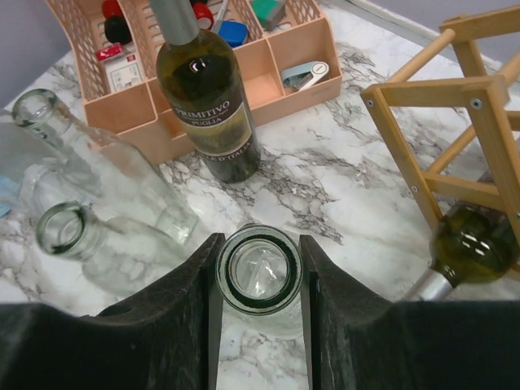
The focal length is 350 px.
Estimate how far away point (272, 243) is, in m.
0.119
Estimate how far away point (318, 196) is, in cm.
45.7
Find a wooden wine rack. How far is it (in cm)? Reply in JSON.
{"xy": [475, 92], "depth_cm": 22.3}
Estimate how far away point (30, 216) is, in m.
0.483
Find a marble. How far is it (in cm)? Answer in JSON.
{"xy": [327, 190], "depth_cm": 45.8}
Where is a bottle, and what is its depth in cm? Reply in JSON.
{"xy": [197, 68], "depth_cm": 28.7}
